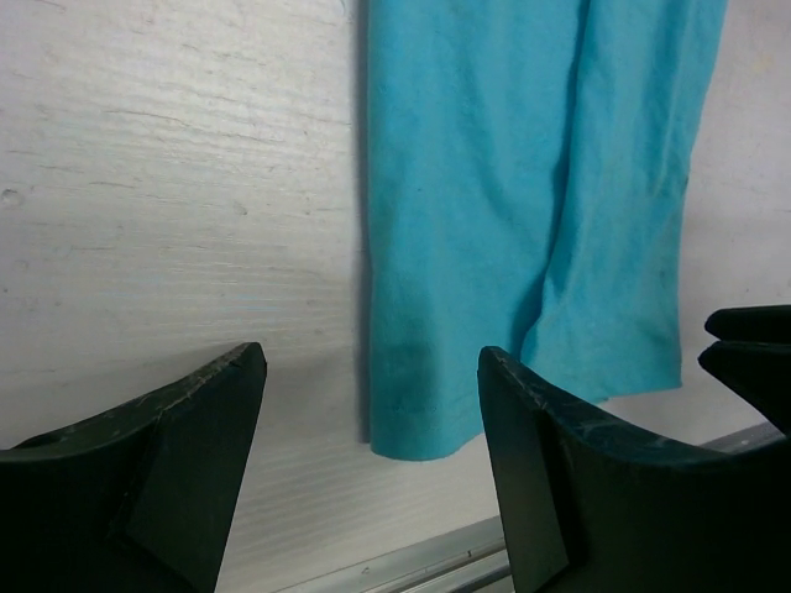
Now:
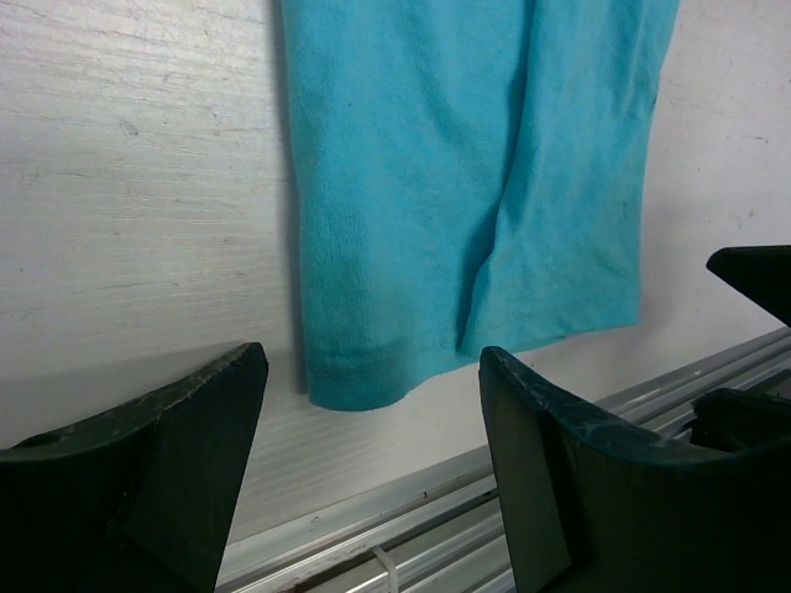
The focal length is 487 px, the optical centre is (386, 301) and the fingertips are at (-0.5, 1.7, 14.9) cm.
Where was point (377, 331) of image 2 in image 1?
[436, 388]
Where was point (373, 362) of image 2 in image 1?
[432, 415]
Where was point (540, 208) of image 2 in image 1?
[583, 277]
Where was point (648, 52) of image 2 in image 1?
[678, 138]
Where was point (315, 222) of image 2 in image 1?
[386, 288]
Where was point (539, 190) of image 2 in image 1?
[582, 262]
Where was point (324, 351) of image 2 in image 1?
[387, 404]
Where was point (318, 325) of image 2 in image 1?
[383, 381]
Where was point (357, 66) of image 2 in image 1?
[426, 157]
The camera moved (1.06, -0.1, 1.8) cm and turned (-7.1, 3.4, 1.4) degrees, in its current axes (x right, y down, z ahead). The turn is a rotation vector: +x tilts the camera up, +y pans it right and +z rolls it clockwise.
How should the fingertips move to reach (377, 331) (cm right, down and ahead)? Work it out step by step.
Same point in image 1: (436, 388)
Lens distortion: small
With the camera's turn undone = (436, 388) rotated by (7.1, -3.4, -1.4) degrees = (408, 326)
Shift in x = 408 - 377 = 31 px
Pixels from centre = 408 - 386 = 22 px
Depth = (focal length * move right - pixels from centre * move ahead) / shift = (487 * 1.06 - 22 * 1.8) / 31 = (516.22 - 39.6) / 31 = 476.62 / 31 = 15.4 cm
Right of the camera = (x - centre x) * depth / focal length = (377 - 386) * 15.4 / 487 = -0.3 cm
Down from the camera = (y - centre y) * depth / focal length = (331 - 301) * 15.4 / 487 = 0.9 cm
From the fingertips = (right, down, depth) - fingertips = (-0.3, 0.9, 15.4) - (-0.5, 1.7, 14.9) = (0.2, -0.8, 0.5) cm
Is that point where the fingertips would close? maybe
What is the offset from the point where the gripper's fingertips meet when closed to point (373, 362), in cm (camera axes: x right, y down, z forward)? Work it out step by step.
Same point in image 1: (432, 415)
Lens distortion: small
With the camera's turn undone = (432, 415) rotated by (7.1, -3.4, -1.4) degrees = (404, 352)
Shift in x = 404 - 373 = 31 px
Pixels from centre = 404 - 386 = 18 px
Depth = (focal length * move right - pixels from centre * move ahead) / shift = (487 * 1.06 - 18 * 1.8) / 31 = (516.22 - 32.4) / 31 = 483.82 / 31 = 15.6 cm
Right of the camera = (x - centre x) * depth / focal length = (373 - 386) * 15.6 / 487 = -0.4 cm
Down from the camera = (y - centre y) * depth / focal length = (362 - 301) * 15.6 / 487 = 2.0 cm
From the fingertips = (right, down, depth) - fingertips = (-0.4, 2.0, 15.6) - (-0.5, 1.7, 14.9) = (0.1, 0.3, 0.7) cm
Is that point where the fingertips would close? yes
